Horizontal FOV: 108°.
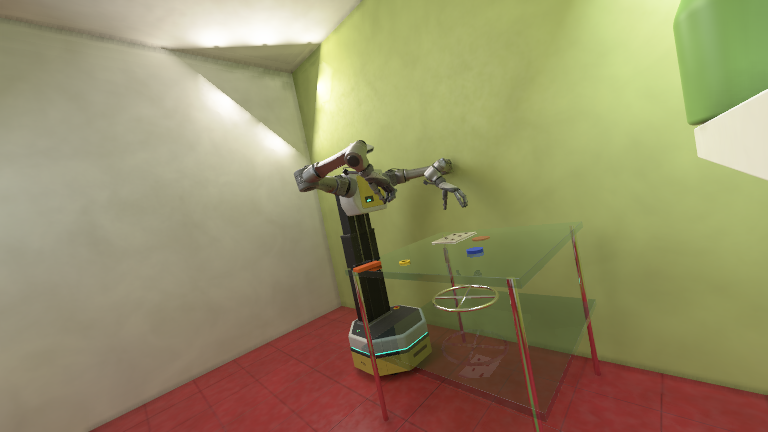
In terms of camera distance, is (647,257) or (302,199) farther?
(302,199)

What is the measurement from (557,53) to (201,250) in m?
2.829

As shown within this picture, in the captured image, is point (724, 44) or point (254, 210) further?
point (254, 210)

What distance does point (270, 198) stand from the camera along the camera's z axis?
9.255ft

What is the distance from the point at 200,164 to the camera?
95.66 inches

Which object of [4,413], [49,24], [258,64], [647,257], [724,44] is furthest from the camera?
[258,64]

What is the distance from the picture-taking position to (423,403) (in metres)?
1.476

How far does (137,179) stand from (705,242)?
338.9 centimetres

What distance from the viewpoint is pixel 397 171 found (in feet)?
6.506

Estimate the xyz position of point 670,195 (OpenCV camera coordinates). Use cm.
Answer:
(125.6, -9.0, 122.8)

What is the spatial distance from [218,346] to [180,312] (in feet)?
1.408

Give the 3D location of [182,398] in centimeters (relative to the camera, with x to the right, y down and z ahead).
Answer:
(-143.5, 130.0, 199.5)

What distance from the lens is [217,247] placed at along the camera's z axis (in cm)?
245.1

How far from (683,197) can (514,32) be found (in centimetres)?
113.8

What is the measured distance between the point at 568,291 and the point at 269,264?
245.5 centimetres

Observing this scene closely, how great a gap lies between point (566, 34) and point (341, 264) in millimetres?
2635

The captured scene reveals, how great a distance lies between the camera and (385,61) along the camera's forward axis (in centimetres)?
219.1

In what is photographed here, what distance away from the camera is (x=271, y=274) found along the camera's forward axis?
9.011 feet

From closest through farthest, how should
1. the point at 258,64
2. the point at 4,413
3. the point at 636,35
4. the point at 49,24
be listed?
the point at 636,35, the point at 4,413, the point at 49,24, the point at 258,64

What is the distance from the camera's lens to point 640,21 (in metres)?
1.199

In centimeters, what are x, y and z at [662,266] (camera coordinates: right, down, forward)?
(127.8, 23.2, 128.6)

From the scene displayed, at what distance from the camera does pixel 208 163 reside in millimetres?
2473

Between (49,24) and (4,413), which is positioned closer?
(4,413)
